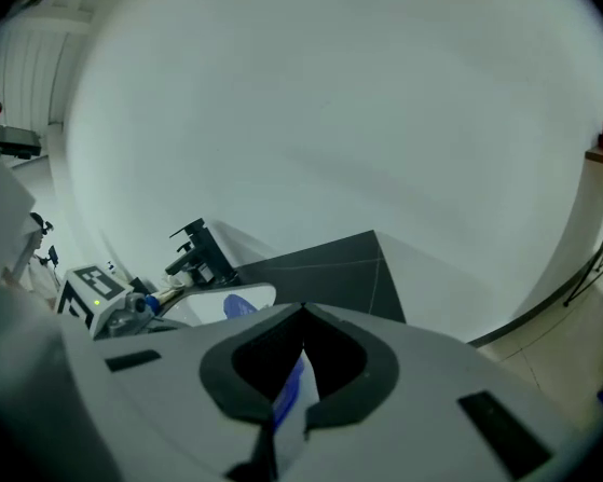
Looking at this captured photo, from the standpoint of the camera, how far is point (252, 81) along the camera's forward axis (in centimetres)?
23.9

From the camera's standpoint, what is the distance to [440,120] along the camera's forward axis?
0.201 m

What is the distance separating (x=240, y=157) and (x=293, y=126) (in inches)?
5.46

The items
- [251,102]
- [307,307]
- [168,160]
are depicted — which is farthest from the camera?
[168,160]

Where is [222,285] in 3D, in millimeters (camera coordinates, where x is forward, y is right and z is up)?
(414, -212, -122)

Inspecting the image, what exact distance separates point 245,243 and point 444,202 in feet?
1.611

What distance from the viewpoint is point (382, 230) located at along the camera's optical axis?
32.8cm

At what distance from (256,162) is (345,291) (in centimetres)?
30.7

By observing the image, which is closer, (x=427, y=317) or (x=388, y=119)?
(x=388, y=119)

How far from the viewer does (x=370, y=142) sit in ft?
0.846

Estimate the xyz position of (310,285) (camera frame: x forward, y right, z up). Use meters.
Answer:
(0.270, 0.014, -0.074)

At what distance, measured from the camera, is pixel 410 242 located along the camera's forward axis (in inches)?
12.75

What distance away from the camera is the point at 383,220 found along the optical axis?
321mm

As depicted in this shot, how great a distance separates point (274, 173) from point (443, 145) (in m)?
0.352

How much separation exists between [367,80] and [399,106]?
77mm

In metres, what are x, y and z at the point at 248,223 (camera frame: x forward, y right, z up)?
(0.400, -0.134, 0.043)

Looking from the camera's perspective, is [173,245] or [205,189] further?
[173,245]

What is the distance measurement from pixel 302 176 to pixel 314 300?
0.235 m

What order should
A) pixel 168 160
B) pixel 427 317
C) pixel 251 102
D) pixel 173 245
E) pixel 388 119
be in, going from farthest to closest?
pixel 173 245, pixel 168 160, pixel 427 317, pixel 251 102, pixel 388 119

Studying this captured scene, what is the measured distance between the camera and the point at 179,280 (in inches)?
19.51

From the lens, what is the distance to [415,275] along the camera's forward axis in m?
0.347

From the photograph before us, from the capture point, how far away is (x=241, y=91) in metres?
0.252
